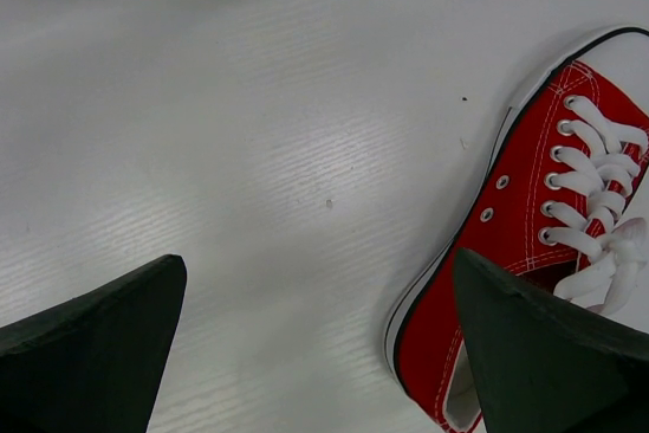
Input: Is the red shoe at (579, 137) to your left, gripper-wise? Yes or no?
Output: No.
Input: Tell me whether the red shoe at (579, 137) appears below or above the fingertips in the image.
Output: Above.
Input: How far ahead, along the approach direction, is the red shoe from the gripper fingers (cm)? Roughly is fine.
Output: 10cm.
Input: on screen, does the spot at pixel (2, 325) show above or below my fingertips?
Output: Below.
